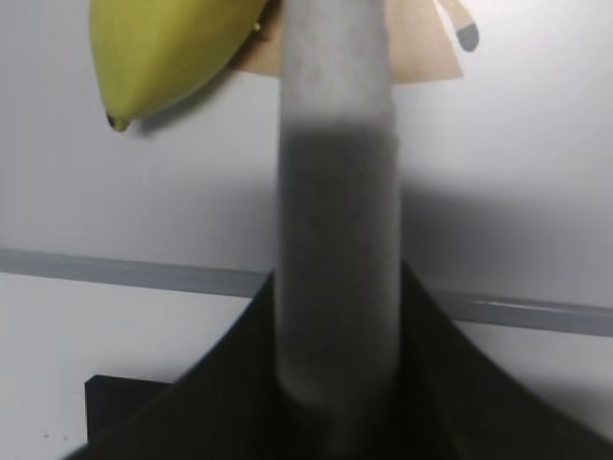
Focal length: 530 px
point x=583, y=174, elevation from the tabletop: 0.00 meters
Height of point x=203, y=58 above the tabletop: 0.02 meters
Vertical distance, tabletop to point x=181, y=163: 0.00 meters
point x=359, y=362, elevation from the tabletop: 0.06 meters
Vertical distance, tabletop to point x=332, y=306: 0.06 meters
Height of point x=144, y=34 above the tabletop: 0.03 meters
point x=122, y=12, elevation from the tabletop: 0.03 meters
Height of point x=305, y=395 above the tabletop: 0.07 meters
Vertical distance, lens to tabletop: 0.13 meters
